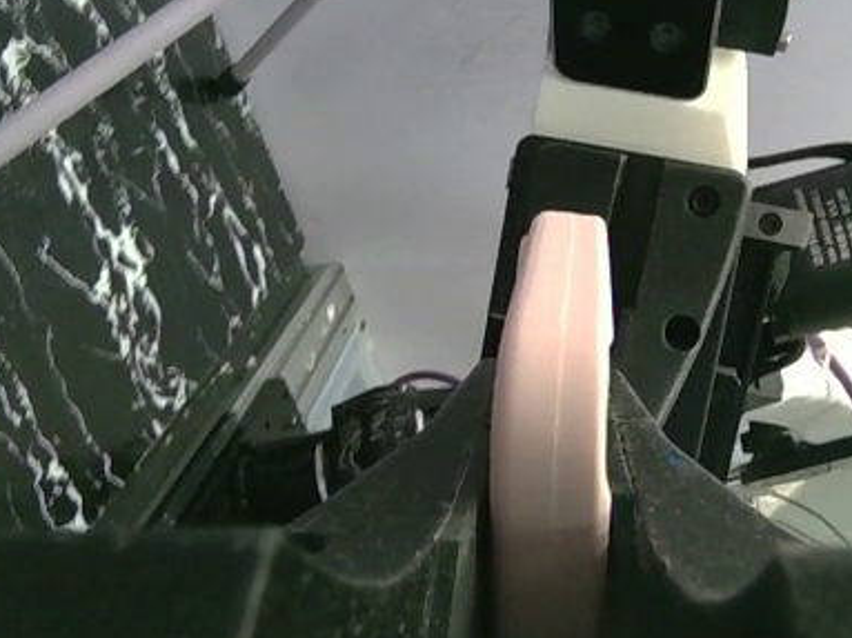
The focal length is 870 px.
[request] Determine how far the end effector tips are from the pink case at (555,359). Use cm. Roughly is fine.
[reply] 5
